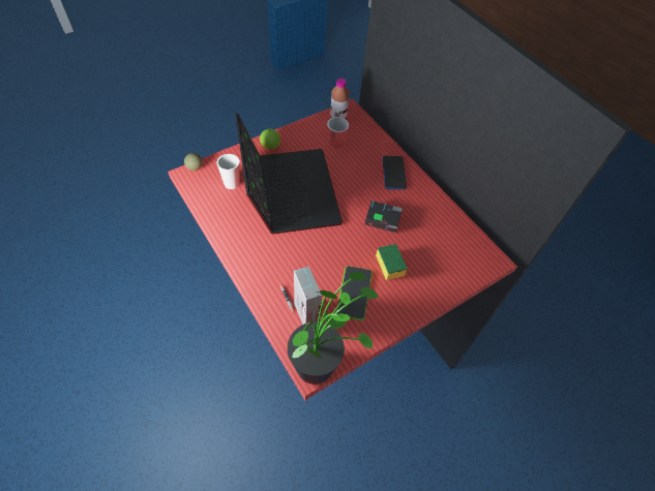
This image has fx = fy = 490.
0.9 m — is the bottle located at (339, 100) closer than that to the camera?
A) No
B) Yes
A
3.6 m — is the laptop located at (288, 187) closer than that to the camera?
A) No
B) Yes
B
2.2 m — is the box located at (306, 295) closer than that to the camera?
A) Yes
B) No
A
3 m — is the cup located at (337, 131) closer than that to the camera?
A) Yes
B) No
A
